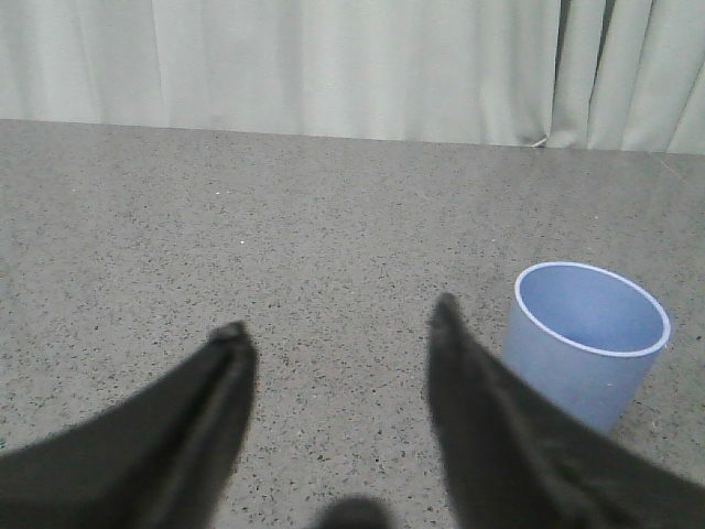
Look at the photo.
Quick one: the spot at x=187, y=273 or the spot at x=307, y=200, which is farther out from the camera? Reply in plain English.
Given the spot at x=307, y=200 and the spot at x=187, y=273, the farther one from the lens is the spot at x=307, y=200.
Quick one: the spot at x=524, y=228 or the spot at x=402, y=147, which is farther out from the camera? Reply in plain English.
Given the spot at x=402, y=147 and the spot at x=524, y=228, the farther one from the lens is the spot at x=402, y=147.
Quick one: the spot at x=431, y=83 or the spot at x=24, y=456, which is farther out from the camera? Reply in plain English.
Given the spot at x=24, y=456 and the spot at x=431, y=83, the farther one from the lens is the spot at x=431, y=83.
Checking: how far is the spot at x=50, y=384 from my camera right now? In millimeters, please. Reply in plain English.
The spot at x=50, y=384 has a depth from the camera of 358 millimetres.
